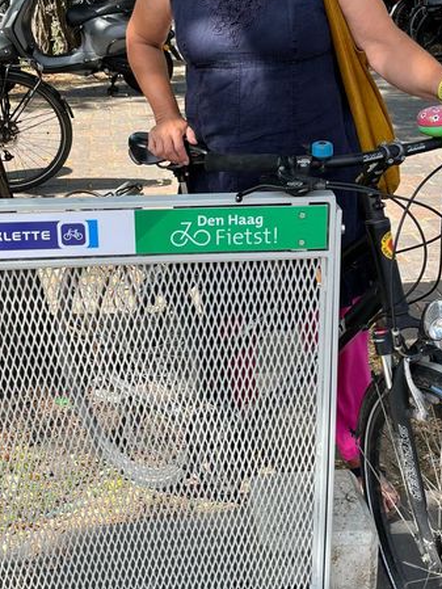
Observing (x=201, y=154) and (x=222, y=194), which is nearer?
(x=222, y=194)

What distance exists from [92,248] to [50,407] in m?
0.39

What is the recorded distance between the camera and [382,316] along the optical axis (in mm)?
2034

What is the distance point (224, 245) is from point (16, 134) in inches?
175

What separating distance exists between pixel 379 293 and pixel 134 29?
109cm

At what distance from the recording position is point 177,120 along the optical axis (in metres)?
2.24

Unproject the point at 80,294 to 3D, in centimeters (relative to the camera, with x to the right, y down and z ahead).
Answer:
(-28, 0, 177)

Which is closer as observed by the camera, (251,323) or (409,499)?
(251,323)

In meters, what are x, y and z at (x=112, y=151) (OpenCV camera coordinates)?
(-0.89, -1.17, 7.04)

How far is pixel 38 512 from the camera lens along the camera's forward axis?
2058 mm

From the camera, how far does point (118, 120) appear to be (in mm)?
8120

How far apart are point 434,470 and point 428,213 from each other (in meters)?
3.41

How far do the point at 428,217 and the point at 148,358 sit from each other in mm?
3652

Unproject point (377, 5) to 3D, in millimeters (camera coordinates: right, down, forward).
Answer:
(401, -741, 2149)

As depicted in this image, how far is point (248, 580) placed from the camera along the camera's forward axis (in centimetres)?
211

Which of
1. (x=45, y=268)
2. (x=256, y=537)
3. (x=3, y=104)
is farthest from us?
(x=3, y=104)

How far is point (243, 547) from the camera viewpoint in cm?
207

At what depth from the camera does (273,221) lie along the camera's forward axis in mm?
1719

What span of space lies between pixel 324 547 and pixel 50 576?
2.10 ft

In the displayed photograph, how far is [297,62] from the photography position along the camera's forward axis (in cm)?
216

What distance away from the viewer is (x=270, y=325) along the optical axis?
1814mm

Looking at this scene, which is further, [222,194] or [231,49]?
[231,49]

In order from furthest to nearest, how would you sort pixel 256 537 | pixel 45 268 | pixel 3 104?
pixel 3 104 > pixel 256 537 > pixel 45 268
